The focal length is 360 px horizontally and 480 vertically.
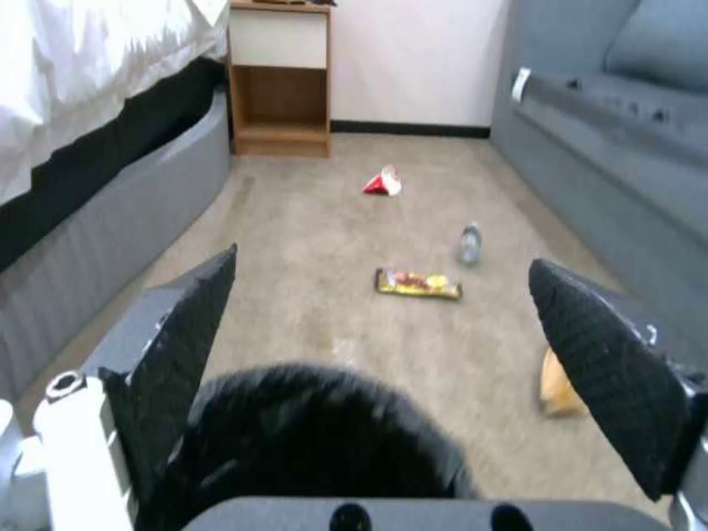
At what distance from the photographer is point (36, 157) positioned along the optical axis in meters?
0.537

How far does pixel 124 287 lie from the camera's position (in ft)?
2.727

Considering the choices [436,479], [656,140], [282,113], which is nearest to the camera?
[436,479]

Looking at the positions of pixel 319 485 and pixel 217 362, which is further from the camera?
pixel 217 362

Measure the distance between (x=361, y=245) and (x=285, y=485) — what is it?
2.441 ft

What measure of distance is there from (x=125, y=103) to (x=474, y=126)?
1.549 meters

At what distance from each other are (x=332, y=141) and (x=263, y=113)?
1.115 feet

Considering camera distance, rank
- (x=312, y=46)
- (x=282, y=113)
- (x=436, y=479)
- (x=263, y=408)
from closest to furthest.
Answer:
(x=436, y=479) < (x=263, y=408) < (x=312, y=46) < (x=282, y=113)

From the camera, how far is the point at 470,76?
5.757ft

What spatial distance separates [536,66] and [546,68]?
0.042 m

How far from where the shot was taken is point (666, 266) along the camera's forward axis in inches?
31.97

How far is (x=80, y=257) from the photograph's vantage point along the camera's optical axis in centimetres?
70.6

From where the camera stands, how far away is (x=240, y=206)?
117.1cm

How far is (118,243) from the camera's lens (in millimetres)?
803

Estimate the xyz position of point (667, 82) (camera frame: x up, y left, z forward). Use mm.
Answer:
(487, -1090, 1262)

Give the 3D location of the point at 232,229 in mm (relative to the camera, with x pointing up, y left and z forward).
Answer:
(82, 361, 1060)

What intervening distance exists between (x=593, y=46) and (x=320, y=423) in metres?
1.811

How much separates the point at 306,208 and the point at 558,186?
85.6 centimetres

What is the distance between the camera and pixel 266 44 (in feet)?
4.461

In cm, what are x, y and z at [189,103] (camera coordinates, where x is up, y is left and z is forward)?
(40.4, 54.8, 118.2)

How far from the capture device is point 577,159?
111.3 cm

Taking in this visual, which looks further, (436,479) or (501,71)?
(501,71)

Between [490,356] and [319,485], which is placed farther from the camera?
[490,356]
